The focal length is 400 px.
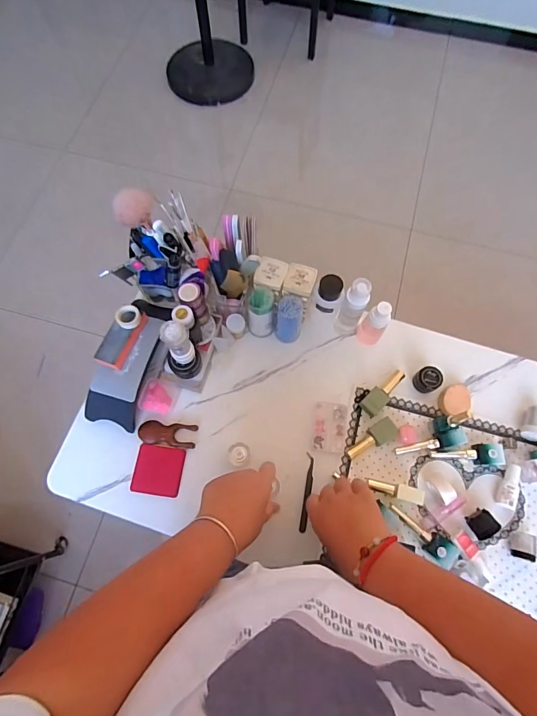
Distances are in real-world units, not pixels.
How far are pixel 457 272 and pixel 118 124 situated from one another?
174.4 cm

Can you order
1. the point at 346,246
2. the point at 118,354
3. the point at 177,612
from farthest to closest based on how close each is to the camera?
the point at 346,246 > the point at 118,354 > the point at 177,612

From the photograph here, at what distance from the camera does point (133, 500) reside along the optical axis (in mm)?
594

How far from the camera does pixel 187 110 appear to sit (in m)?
2.038

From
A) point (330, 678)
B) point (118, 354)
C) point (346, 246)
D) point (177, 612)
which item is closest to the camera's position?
point (330, 678)

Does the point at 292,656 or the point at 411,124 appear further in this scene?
the point at 411,124

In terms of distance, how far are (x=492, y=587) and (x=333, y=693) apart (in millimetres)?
456

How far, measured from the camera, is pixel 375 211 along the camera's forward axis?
64.23 inches

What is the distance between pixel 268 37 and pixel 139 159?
96.3cm

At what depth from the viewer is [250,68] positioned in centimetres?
194.1

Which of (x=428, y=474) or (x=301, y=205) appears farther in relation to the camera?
(x=301, y=205)

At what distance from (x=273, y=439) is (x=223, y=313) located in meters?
0.220

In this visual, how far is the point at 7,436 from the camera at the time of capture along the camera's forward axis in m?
1.501

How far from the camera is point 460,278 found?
5.410 feet

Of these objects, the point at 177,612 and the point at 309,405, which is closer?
the point at 177,612

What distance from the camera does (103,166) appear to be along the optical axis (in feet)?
6.166

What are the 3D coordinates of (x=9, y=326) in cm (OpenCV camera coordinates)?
(-96.1, -11.8, 147.4)

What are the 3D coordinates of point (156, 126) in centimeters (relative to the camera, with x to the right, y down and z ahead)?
(-57.4, -118.8, 203.2)

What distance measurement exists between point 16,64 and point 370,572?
2500 millimetres

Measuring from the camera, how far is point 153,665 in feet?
1.134

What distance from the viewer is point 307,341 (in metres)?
0.689

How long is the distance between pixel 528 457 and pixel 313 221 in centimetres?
137.8

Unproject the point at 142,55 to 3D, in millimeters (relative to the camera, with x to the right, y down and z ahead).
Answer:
(-597, -1430, 1875)
